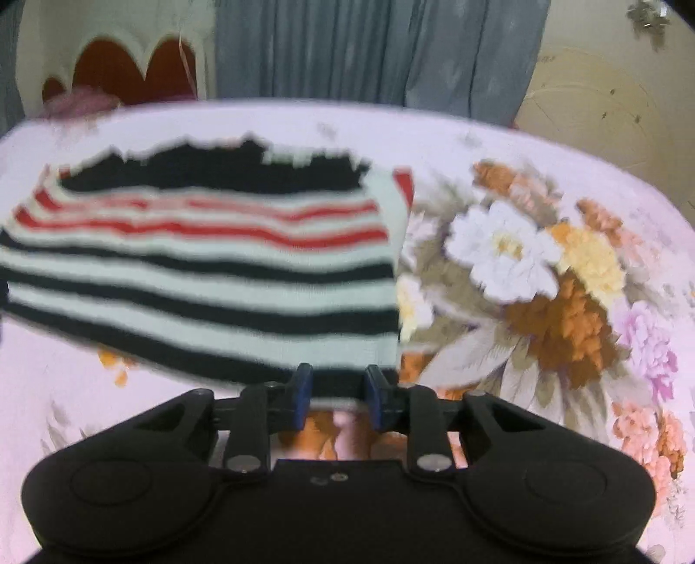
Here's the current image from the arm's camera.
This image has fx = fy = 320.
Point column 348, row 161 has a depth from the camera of 34.7 cm.
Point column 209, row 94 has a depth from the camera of 134.3 cm.
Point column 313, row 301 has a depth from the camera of 20.4 cm.
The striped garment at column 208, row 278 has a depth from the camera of 21.1 cm.
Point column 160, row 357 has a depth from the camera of 16.8 cm.
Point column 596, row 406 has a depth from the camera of 16.4 cm.
